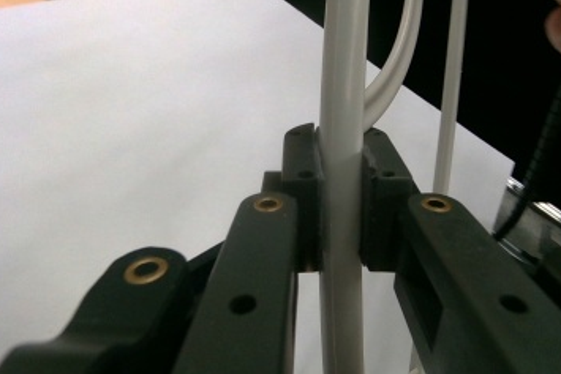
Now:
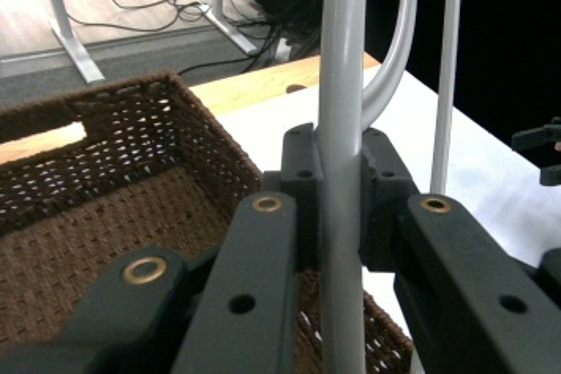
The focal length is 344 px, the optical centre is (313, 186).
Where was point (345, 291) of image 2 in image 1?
moved
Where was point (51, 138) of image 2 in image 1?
out of view
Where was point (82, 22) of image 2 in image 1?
out of view
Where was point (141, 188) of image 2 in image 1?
out of view
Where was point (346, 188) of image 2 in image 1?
moved
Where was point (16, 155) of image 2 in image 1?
out of view
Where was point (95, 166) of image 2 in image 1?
out of view
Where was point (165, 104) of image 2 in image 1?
out of view
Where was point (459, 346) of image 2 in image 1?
on the gripper
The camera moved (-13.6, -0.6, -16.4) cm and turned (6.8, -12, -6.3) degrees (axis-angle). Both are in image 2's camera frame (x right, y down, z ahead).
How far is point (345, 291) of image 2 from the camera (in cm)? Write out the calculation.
Match in image 1: it moved, so can't triangulate
Depth by eye ~ 10.1 cm
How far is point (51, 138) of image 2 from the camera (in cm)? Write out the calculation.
Match in image 1: out of view, so can't triangulate
Depth by eye ~ 41.1 cm
